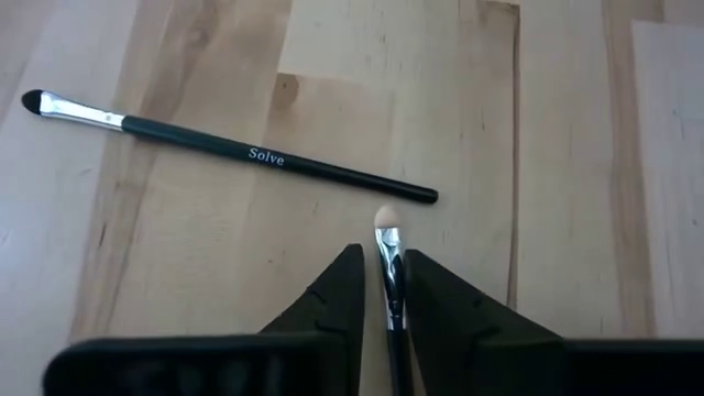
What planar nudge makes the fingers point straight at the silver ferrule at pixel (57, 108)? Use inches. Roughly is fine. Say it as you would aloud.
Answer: left by four inches; up by two inches
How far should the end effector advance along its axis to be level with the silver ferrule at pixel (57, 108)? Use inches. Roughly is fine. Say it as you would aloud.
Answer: one inch
